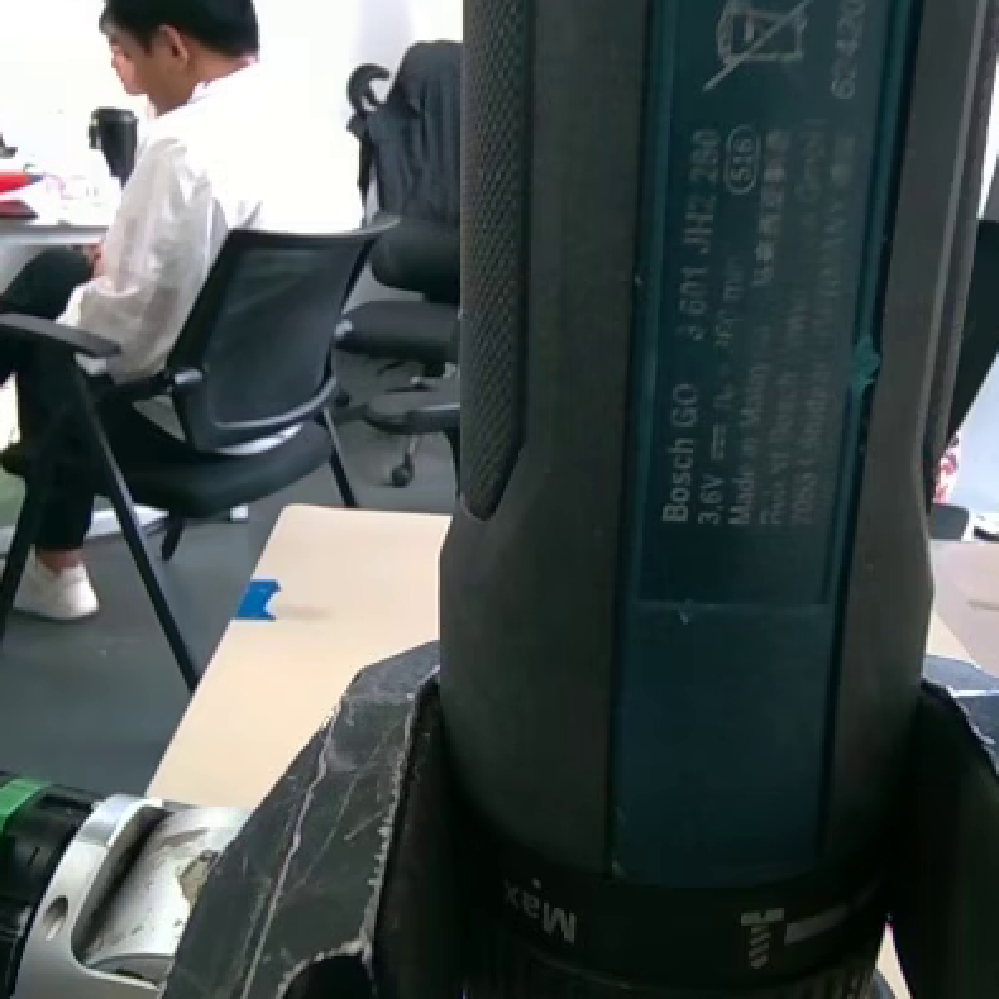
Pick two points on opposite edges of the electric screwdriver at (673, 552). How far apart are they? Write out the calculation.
Real size ≈ 3.3 cm
Endpoints: (448, 543), (926, 564)
Size in the image = √((926 − 448)² + (564 − 543)²) = 478 px
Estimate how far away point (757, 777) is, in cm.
6.7
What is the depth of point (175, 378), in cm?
143.4
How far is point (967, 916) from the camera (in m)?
0.068
